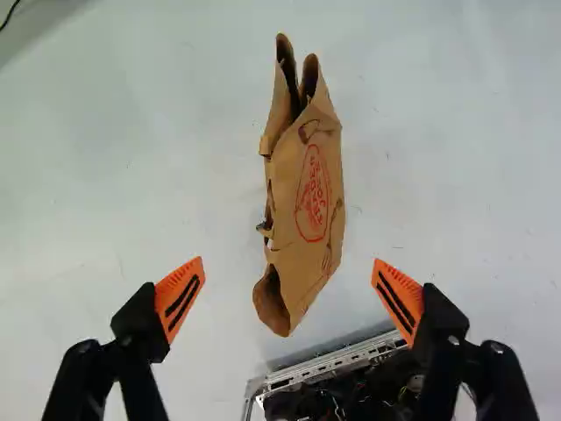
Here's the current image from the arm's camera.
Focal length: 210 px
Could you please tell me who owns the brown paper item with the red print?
Sorry, I can't tell.
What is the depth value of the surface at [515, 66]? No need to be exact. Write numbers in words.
twenty inches
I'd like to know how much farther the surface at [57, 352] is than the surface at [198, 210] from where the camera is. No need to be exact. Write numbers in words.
five inches
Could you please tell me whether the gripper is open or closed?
The gripper is open.
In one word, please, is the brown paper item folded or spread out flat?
Folded
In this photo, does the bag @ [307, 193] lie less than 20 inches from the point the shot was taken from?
yes
